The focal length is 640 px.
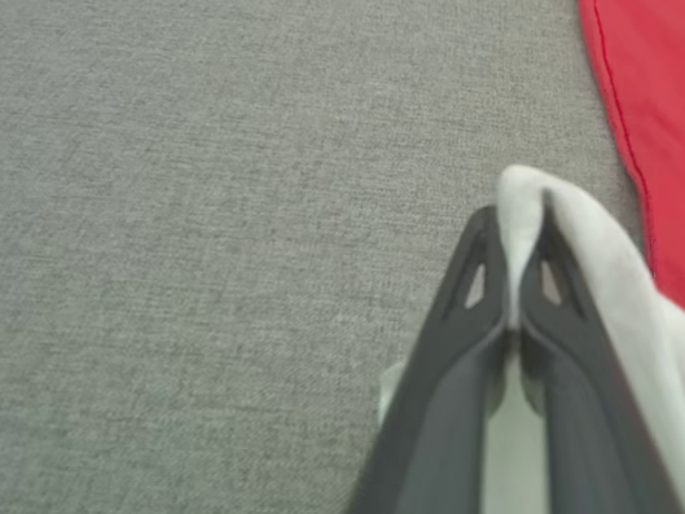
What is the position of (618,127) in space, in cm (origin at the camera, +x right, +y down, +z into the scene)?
(8.7, -4.1, 18.7)

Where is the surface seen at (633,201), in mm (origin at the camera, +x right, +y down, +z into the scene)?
(85, -16, 172)

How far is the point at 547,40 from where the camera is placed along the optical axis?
22.6cm

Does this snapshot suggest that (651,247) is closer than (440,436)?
No

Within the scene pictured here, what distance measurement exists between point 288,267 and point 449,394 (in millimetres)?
100

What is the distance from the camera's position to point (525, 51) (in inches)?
8.69

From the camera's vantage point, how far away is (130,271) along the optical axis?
0.553 ft

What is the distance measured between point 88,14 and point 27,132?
65 millimetres

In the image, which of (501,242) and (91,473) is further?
(91,473)

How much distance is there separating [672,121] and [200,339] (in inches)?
6.19

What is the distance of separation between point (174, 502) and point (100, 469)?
0.017 meters

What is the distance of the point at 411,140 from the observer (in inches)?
7.55

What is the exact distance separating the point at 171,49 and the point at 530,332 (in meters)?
0.188

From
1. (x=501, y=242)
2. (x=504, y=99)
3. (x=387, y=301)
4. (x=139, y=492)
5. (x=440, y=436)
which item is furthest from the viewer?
(x=504, y=99)

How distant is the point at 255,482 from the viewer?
0.449ft

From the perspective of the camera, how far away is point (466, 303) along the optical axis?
8.4cm

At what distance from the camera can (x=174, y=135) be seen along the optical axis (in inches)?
7.78

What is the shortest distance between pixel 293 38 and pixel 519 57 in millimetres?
82

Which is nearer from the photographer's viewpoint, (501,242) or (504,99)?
(501,242)

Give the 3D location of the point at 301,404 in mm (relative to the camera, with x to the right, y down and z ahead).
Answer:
(-8, 31, 145)

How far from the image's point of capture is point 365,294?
0.159 m

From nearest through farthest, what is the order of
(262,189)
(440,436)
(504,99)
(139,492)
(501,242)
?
(440,436) → (501,242) → (139,492) → (262,189) → (504,99)

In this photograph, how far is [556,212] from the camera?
0.292 ft
